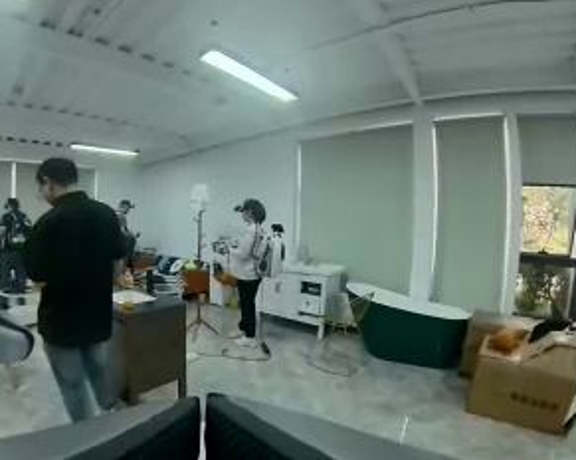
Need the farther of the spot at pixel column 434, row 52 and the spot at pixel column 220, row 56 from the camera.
The spot at pixel column 434, row 52

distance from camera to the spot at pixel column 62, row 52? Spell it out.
One hundred eighty centimetres

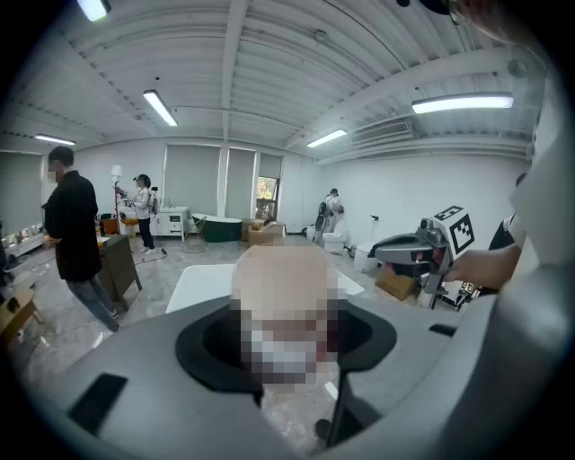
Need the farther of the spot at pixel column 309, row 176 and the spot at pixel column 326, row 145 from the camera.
The spot at pixel column 309, row 176

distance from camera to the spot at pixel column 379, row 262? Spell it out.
Two hundred eighty centimetres

